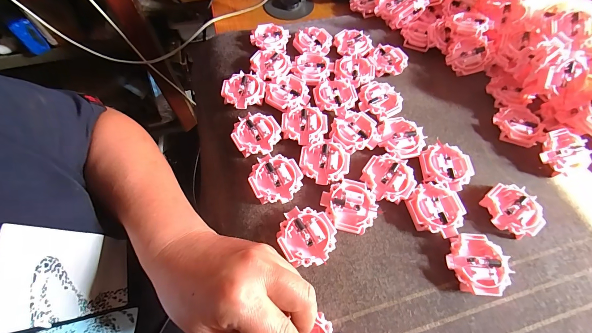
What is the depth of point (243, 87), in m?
0.319
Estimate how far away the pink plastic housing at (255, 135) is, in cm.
29.8
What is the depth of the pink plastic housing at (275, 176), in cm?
27.4
